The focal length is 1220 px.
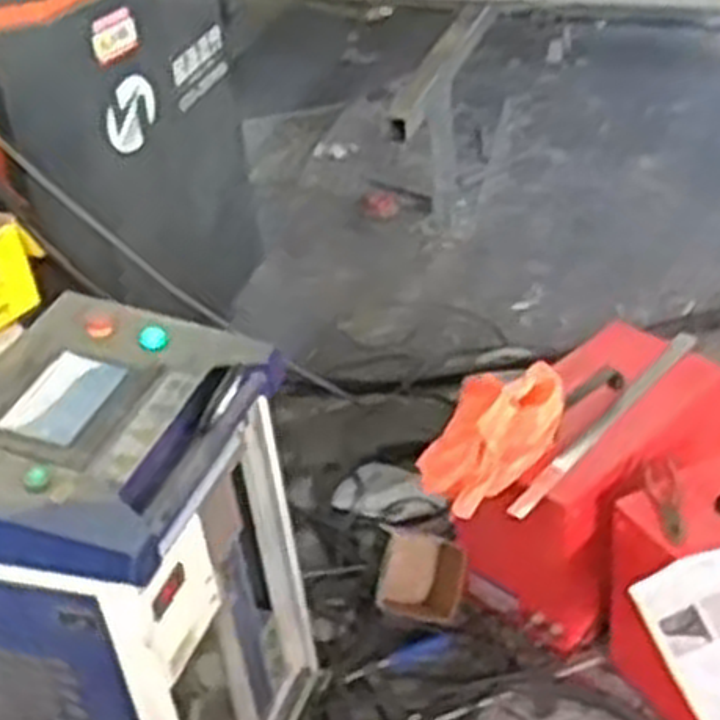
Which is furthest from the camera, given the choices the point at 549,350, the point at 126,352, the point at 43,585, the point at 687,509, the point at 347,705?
the point at 549,350

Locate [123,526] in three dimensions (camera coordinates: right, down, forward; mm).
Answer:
(-246, 176, 1308)

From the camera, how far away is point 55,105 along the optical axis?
7.247ft

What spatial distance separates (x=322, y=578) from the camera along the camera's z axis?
2.10m

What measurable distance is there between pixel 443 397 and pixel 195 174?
652mm

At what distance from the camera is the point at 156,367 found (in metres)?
1.49

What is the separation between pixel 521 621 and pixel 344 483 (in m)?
0.46

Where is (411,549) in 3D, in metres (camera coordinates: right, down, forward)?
(0.088, 0.321, 2.044)

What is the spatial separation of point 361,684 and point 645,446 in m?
0.58

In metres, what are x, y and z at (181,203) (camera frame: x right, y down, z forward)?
(-0.337, -0.297, 2.414)

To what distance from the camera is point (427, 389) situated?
2494 mm

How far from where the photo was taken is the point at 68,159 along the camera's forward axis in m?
2.25

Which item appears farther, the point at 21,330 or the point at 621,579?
the point at 621,579

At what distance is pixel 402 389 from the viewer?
248.4 centimetres

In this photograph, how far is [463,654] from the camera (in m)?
1.91

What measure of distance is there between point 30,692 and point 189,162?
1213 millimetres

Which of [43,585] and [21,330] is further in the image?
[21,330]

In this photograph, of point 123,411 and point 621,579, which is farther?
point 621,579

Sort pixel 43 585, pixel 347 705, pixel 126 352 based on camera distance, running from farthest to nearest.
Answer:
pixel 347 705 → pixel 126 352 → pixel 43 585

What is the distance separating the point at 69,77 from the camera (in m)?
2.21

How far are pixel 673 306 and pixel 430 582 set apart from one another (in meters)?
1.05

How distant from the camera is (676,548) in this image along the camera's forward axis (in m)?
1.66

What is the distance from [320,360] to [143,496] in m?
1.27
